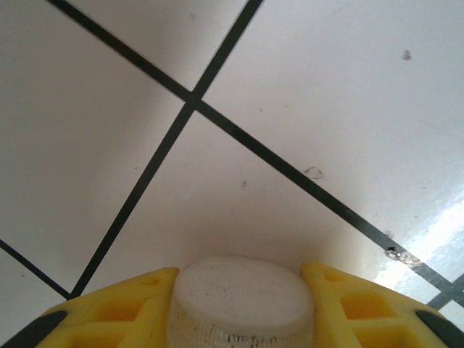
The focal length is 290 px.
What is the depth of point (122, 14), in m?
0.09
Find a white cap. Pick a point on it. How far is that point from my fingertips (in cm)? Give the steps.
Where the fingertips would meet: at (234, 280), depth ≈ 9.4 cm
White cap: at (234, 301), depth ≈ 7.0 cm
Forward = object depth − fingertip depth = 7.0 − 9.4 = -2.4 cm
Right of the fingertips ≈ 0.0 cm
Down from the fingertips ≈ -0.3 cm
Distance = √(forward² + right² + down²) = √((-2.4)² + 0.0² + (-0.3)²) = 2.4 cm
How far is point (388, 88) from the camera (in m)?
0.08
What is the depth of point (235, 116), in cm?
8.9
